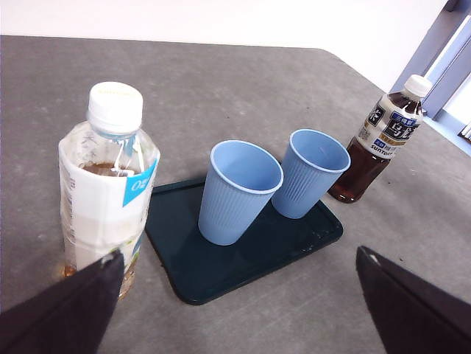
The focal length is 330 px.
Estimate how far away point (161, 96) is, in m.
0.60
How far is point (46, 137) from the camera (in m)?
0.45
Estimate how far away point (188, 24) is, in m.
0.78
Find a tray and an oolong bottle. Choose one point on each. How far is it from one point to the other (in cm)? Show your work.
Tray: at (294, 236), depth: about 45.3 cm
Oolong bottle: at (383, 144), depth: about 45.8 cm
Gap across the image: about 17.4 cm
Depth gap = 45.8 - 45.3 = 0.5 cm
Total distance = sqrt(gap across the image^2 + depth gap^2) = sqrt(17.4^2 + 0.5^2) = 17.4 cm
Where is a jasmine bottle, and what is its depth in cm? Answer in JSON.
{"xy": [107, 185], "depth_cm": 20.6}
